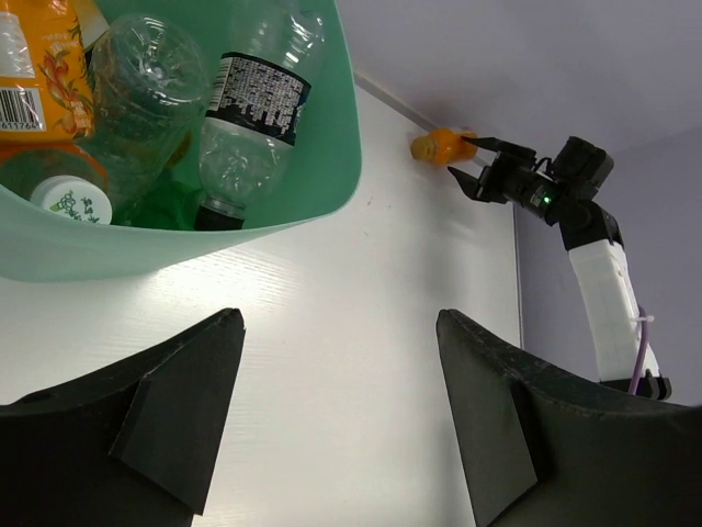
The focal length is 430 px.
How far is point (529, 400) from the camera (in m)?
0.073
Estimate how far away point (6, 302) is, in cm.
34.1
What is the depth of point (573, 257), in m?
0.593
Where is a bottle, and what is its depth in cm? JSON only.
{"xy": [271, 65], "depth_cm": 25.6}
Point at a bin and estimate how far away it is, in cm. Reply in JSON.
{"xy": [47, 247], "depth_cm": 20.7}
